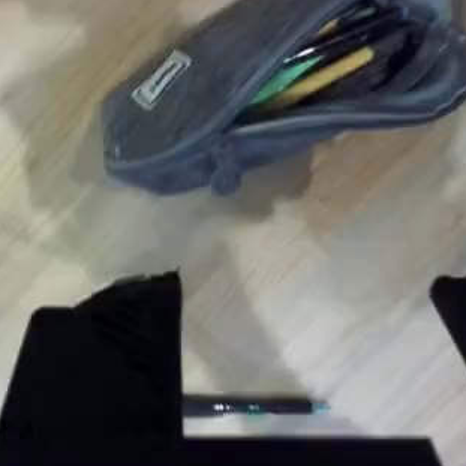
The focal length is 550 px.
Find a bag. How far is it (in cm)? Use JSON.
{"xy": [185, 137], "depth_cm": 27.9}
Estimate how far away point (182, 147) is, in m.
0.282
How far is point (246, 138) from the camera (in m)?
0.289
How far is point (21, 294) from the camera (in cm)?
38.2
